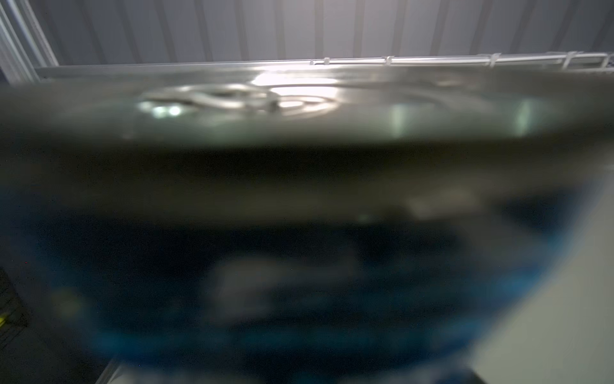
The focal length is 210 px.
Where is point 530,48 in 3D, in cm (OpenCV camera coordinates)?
(32.3, -19.5, 31.2)

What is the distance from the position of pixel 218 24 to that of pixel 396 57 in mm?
265

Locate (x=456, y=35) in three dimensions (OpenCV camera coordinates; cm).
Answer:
(21.3, -20.9, 30.7)

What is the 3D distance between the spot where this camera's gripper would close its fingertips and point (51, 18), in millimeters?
521

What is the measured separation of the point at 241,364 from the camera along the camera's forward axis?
0.078 metres

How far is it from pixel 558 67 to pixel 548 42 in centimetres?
4.2

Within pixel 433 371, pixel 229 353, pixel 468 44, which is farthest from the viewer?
pixel 468 44

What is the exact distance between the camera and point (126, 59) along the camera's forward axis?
33.6 centimetres

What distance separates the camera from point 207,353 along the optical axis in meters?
0.084

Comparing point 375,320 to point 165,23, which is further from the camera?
point 165,23

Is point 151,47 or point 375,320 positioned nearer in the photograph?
point 375,320

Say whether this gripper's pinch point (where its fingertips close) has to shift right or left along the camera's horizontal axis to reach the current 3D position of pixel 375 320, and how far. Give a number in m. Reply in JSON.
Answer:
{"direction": "right", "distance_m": 0.027}

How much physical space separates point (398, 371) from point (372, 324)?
0.023 m

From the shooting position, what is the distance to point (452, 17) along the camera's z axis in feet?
0.976

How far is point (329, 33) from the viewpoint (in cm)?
31.1

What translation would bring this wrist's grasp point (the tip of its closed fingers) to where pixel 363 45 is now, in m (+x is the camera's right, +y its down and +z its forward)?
(0.084, -0.252, 0.223)

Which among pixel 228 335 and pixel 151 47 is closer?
pixel 228 335

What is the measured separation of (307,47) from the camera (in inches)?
12.62

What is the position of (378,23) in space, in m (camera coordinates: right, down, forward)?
(0.101, -0.222, 0.304)

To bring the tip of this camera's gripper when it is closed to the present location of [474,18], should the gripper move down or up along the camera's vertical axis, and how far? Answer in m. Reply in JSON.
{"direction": "up", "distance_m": 0.275}

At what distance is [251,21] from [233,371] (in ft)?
1.225

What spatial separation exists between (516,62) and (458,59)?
0.076 meters

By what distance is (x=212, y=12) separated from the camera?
1.003ft

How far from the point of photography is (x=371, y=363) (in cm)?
8.2

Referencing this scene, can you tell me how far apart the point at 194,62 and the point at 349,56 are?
0.785 ft

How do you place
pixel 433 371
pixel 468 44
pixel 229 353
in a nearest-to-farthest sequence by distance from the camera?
1. pixel 229 353
2. pixel 433 371
3. pixel 468 44

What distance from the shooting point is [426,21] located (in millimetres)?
300
